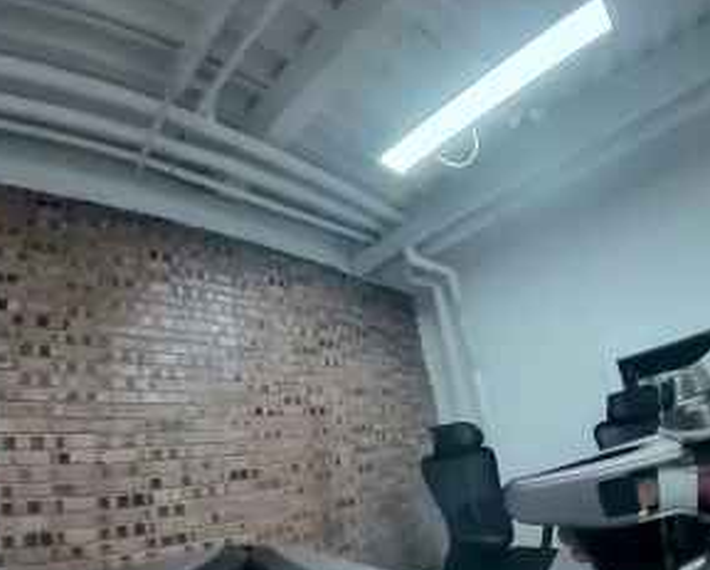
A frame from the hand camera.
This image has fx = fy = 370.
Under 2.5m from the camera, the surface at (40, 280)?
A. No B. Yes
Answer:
B. Yes
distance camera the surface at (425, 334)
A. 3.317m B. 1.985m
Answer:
A. 3.317m
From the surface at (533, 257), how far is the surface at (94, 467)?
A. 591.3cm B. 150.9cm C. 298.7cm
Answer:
C. 298.7cm
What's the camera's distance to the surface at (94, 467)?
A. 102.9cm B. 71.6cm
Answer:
A. 102.9cm
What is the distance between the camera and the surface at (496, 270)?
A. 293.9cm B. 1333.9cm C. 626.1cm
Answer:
A. 293.9cm
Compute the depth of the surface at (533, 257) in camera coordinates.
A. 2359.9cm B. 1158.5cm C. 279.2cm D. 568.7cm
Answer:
C. 279.2cm
